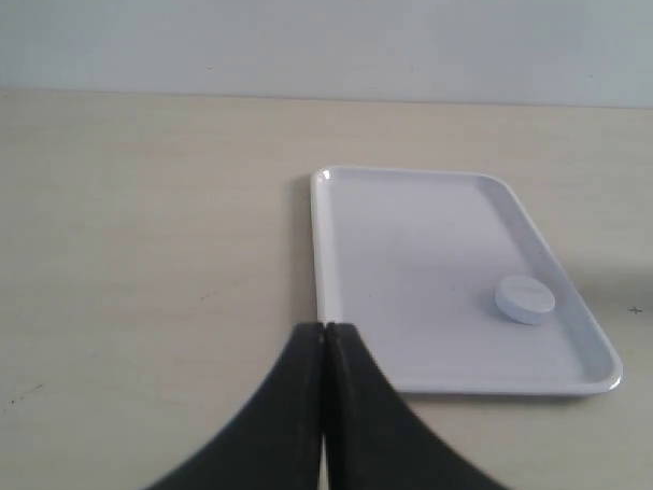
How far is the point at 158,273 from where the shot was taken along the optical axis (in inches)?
14.80

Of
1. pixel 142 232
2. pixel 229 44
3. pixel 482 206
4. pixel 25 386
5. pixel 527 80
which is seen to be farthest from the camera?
pixel 527 80

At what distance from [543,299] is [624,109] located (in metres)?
0.488

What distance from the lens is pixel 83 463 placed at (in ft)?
0.867

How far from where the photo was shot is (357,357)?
0.099 metres

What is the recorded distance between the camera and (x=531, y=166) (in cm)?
56.5

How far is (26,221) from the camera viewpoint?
408 mm

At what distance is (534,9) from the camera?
612mm

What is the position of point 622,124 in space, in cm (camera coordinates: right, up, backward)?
(38.0, 15.5, -68.4)

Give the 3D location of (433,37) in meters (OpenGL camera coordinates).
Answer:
(0.125, 0.244, -0.616)

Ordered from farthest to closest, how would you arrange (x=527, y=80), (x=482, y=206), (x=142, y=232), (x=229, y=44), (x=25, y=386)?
(x=527, y=80), (x=229, y=44), (x=482, y=206), (x=142, y=232), (x=25, y=386)

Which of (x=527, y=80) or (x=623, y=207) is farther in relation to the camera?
(x=527, y=80)

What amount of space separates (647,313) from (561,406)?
0.129 meters

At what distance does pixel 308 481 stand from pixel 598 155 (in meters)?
0.635

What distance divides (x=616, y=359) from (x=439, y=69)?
16.43 inches

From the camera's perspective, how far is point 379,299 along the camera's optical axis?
1.230 ft

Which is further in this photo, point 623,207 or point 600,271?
point 623,207

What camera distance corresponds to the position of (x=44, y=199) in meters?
0.433

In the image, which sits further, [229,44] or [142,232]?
[229,44]

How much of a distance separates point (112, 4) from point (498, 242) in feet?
1.486

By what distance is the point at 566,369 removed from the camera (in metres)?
0.343

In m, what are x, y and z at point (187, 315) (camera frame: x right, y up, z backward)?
(-0.090, -0.045, -0.347)

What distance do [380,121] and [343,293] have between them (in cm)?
30.8
